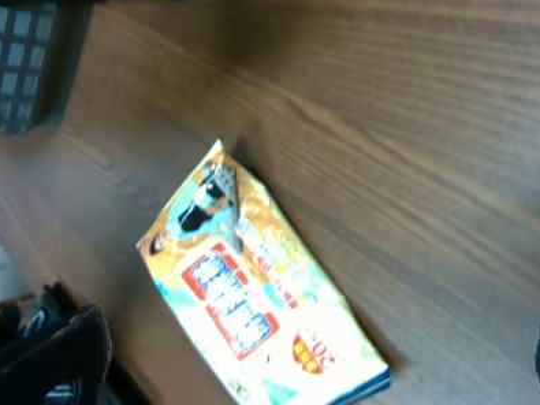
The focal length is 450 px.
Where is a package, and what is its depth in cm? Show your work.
Position in the image: (256, 300)
Edges: (193, 343), (312, 257)
Apparent size = √((312 − 193)² + (343 − 257)²) = 147 px
Physical size ≈ 11.9 cm
Depth = focal length × physical size / apparent size = 450 × 11.9 / 147 = 36.4 cm
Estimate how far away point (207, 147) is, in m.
0.42
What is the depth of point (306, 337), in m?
0.32
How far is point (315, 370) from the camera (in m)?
0.32
